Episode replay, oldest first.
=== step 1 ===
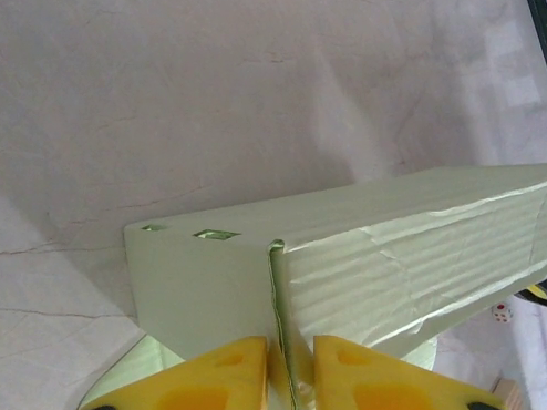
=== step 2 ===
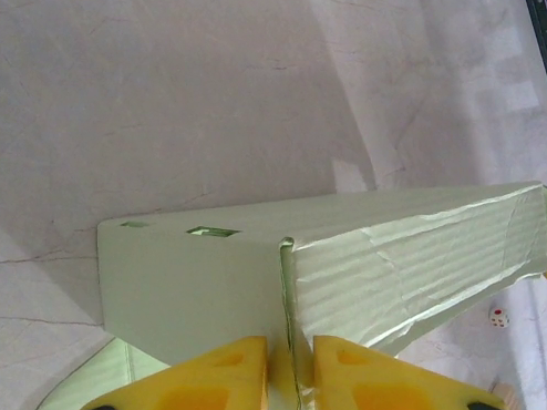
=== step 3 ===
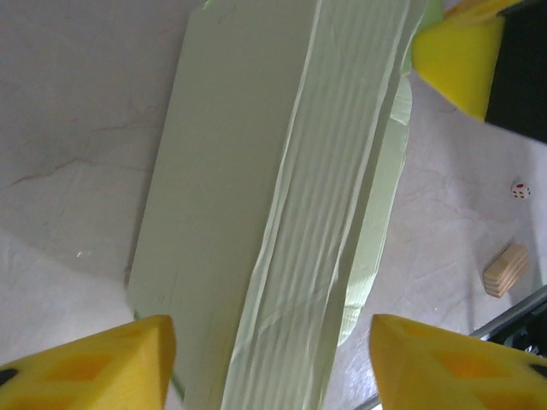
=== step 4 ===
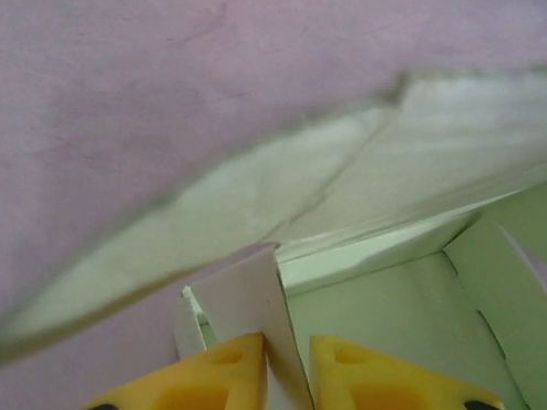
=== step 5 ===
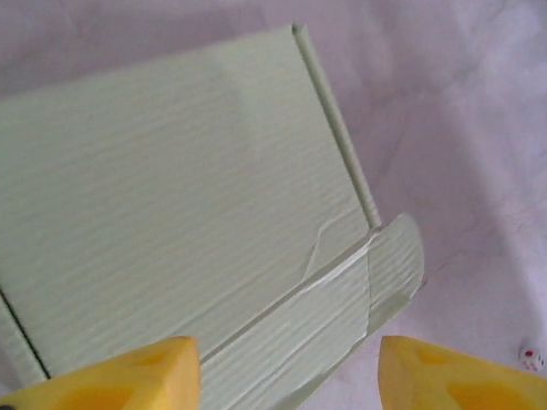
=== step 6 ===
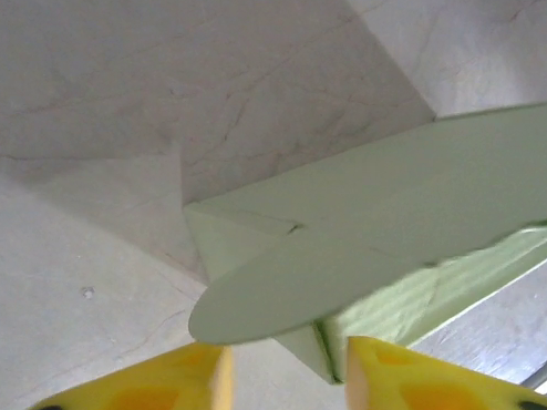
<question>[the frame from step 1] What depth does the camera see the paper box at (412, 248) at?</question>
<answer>approx. 119 mm</answer>
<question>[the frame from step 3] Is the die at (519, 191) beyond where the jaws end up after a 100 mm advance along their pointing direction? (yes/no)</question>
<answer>yes</answer>
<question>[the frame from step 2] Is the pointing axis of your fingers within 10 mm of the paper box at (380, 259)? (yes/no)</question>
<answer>no</answer>
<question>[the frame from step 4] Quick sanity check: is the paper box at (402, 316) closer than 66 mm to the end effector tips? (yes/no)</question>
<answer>no</answer>
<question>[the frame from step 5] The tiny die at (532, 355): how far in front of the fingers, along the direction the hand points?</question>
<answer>approx. 192 mm</answer>
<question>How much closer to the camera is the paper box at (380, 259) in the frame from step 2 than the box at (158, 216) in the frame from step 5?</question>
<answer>35 mm</answer>
